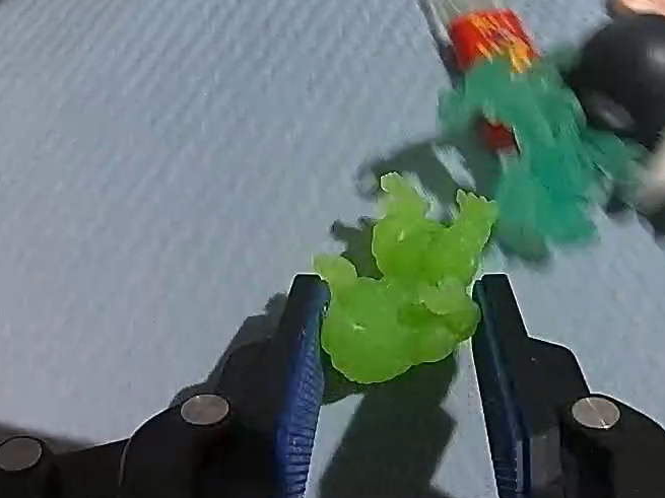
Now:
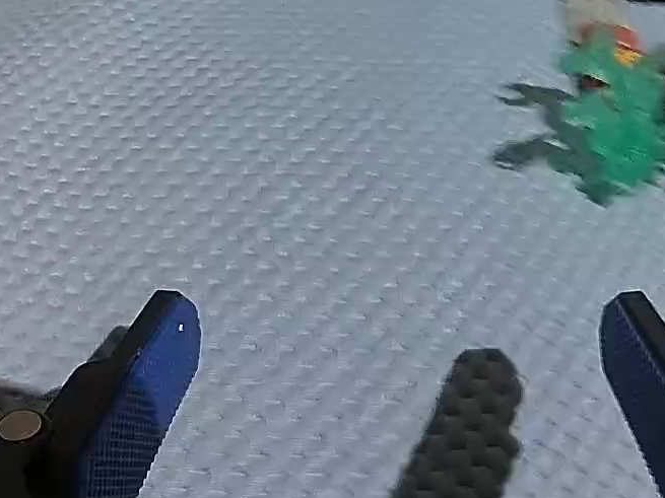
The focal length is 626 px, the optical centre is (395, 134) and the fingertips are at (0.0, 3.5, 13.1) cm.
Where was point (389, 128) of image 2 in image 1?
[268, 225]
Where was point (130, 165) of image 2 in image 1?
[6, 328]
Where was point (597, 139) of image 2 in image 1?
[509, 193]
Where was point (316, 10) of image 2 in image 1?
[146, 94]
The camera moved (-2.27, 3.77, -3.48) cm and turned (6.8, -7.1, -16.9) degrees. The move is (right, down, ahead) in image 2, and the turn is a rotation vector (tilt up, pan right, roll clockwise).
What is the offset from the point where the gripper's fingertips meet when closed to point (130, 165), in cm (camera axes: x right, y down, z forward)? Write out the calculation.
Same point in image 1: (6, 328)
Lens distortion: too large to triangulate
Depth by eye ≈ 16.4 cm
Right of the camera ≈ -7.4 cm
Down from the camera ≈ 0.9 cm
From the fingertips = (right, down, depth) - fingertips = (-7.4, 0.9, 16.4) - (0.0, 3.5, 13.1) = (-7.4, -2.6, 3.3) cm
Between the fingers? no
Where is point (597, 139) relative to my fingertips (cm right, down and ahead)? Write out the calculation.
Same point in image 1: (509, 193)
Lens distortion: small
Without the rotation = (509, 193) rotated by (-6.8, 7.1, 16.9) degrees = (559, 315)
Parallax in y = 315 - 139 = 176 px
Pixels from centre = 315 - 134 = 181 px
Depth = (focal length · move down - pixels from centre · move ahead) / parallax = (626 · 3.77 - 181 · (-3.48)) / 176 = (2360.02 - (-629.88)) / 176 = 2989.9 / 176 = 17.0 cm
Right of the camera ≈ 5.7 cm
Down from the camera ≈ 0.2 cm
From the fingertips = (right, down, depth) - fingertips = (5.7, 0.2, 17.0) - (0.0, 3.5, 13.1) = (5.7, -3.3, 3.9) cm
Between the fingers? no
